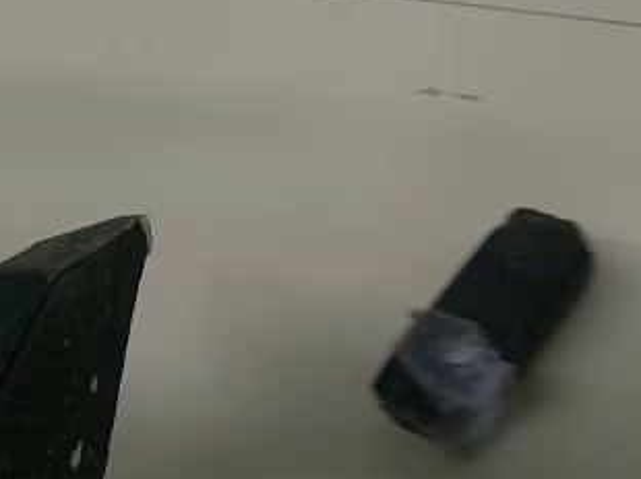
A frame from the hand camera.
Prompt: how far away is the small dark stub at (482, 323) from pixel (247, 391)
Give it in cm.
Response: About 3.6 centimetres.

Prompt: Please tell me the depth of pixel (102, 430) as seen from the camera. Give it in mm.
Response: Roughly 90 millimetres from the viewpoint.

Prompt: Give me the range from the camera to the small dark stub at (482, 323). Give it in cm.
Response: Roughly 11.6 centimetres.

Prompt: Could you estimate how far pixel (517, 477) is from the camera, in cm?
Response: It's about 11.5 centimetres away.

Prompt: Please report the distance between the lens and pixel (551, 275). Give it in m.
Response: Looks like 0.119 metres.

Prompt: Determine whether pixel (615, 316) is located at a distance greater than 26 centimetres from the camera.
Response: No.

